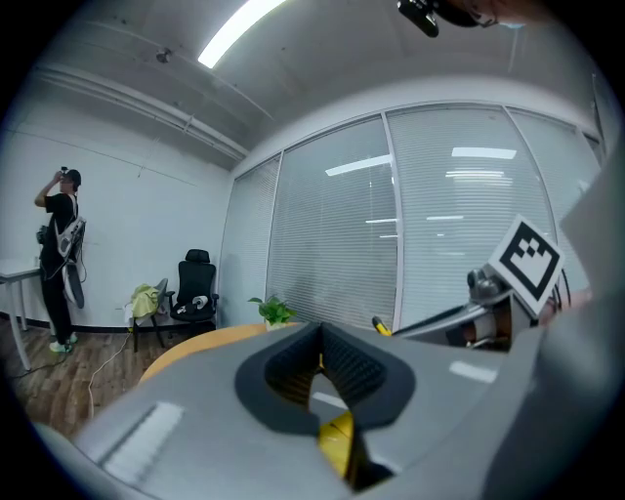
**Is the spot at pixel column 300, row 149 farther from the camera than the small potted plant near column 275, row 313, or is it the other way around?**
spot at pixel column 300, row 149

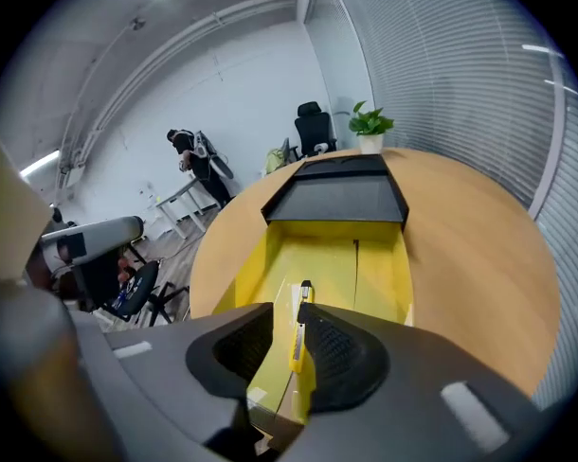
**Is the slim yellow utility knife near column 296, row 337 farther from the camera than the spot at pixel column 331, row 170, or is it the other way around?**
spot at pixel column 331, row 170

